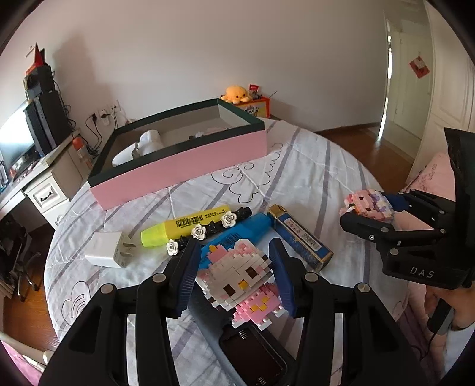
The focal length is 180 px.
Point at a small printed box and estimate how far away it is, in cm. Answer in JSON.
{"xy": [305, 244], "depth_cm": 14.6}
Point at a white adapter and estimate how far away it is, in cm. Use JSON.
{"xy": [107, 248], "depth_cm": 15.7}
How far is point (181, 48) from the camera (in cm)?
92.1
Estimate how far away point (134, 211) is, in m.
0.224
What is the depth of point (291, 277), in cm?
7.8
